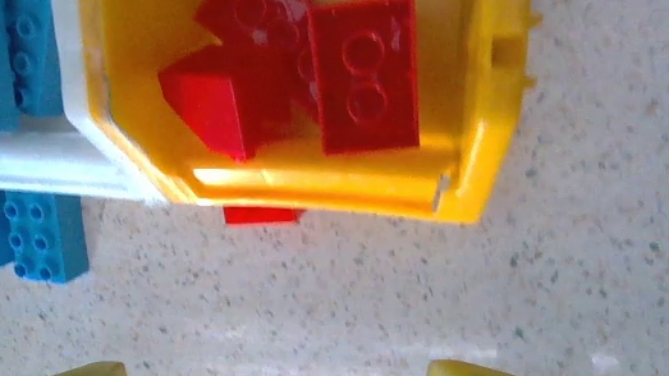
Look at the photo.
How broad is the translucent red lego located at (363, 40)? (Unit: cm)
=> 3.0 centimetres
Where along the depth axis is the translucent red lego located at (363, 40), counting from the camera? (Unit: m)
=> 0.155 metres
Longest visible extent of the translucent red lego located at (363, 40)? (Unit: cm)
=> 4.6 centimetres
